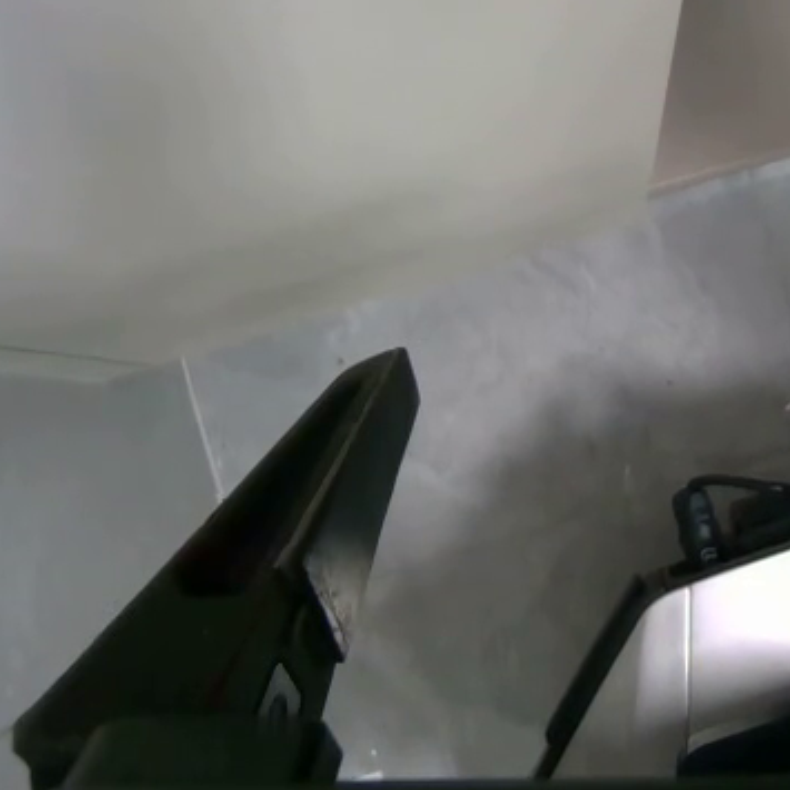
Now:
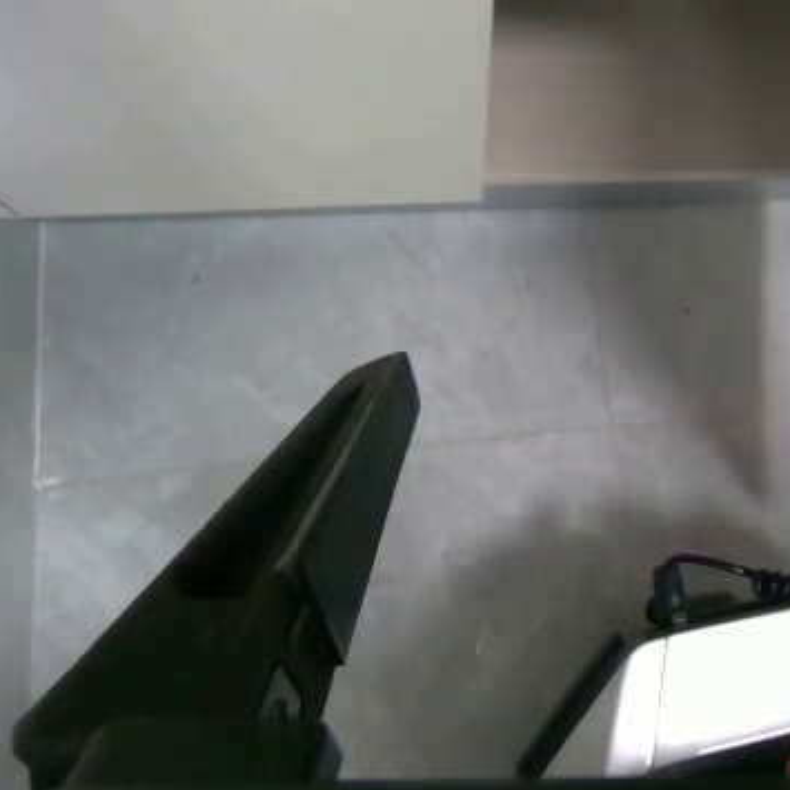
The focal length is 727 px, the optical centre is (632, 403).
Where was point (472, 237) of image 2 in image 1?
[627, 237]
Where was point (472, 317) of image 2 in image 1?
[646, 338]
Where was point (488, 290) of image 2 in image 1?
[658, 301]
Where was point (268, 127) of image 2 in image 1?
[386, 235]
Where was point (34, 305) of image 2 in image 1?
[189, 433]
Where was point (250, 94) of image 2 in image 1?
[359, 218]
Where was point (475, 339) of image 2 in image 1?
[653, 364]
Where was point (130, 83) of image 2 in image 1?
[217, 252]
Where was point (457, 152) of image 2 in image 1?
[615, 187]
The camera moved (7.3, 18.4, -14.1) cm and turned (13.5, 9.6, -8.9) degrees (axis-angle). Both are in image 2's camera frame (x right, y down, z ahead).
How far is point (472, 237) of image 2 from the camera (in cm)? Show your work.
Match in image 1: (627, 237)
Lens distortion: small
Without the rotation = (627, 237) rotated by (-13.5, -9.6, 8.9) degrees = (518, 402)
Disparity in y = 402 - 237 = 165 px
Pixels from centre = 402 - 403 = -1 px
Depth = (focal length * move down - pixels from centre * move ahead) / disparity = (727 * 18.4 - (-1) * (-14.1)) / 165 = (13376.8 - 14.1) / 165 = 13362.7 / 165 = 81.0 cm
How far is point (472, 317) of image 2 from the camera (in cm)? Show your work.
Match in image 1: (646, 338)
Lens distortion: small
Without the rotation = (646, 338) rotated by (-13.5, -9.6, 8.9) degrees = (520, 504)
Disparity in y = 504 - 317 = 187 px
Pixels from centre = 504 - 403 = 101 px
Depth = (focal length * move down - pixels from centre * move ahead) / disparity = (727 * 18.4 - 101 * (-14.1)) / 187 = (13376.8 - (-1424.1)) / 187 = 14800.9 / 187 = 79.1 cm
